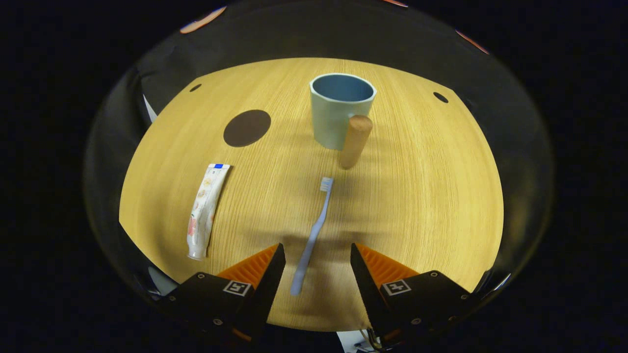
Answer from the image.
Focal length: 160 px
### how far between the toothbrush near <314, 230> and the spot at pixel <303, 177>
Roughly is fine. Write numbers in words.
three inches

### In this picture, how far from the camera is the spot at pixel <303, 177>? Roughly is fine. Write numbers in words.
eight inches

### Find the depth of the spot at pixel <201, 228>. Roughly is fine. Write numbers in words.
seven inches

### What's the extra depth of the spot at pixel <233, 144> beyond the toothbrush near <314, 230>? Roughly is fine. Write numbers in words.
two inches

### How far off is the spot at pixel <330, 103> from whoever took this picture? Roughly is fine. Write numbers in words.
five inches

